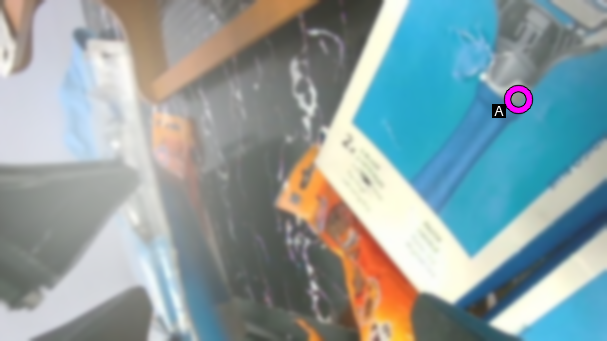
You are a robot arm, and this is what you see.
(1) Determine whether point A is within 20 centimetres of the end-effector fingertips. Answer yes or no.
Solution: Yes.
